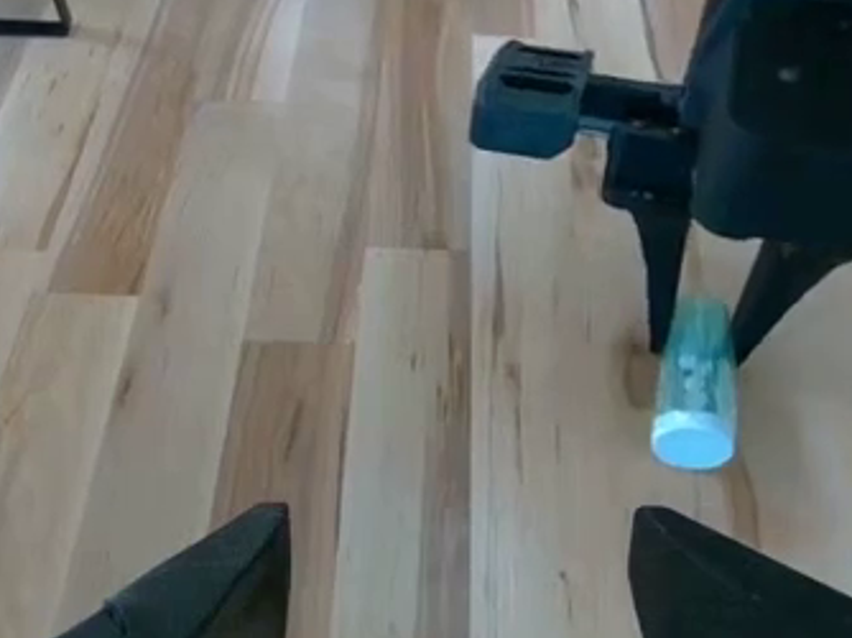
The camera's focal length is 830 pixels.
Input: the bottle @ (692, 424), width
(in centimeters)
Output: 2.4 centimeters.
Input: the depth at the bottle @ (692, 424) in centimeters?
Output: 26.8 centimeters.
